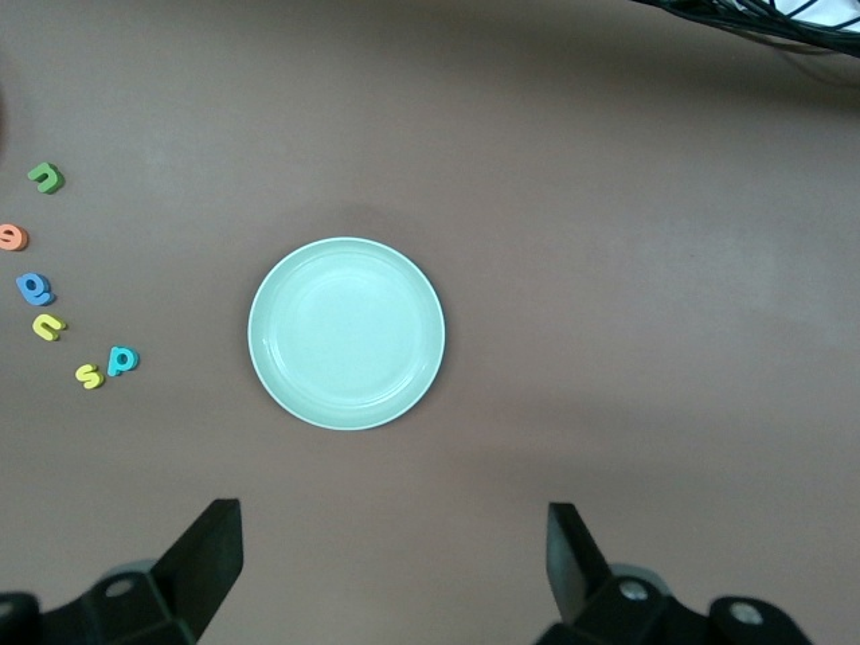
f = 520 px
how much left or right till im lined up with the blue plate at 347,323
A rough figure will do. 8 centimetres left
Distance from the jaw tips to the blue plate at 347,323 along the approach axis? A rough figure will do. Approximately 39 centimetres
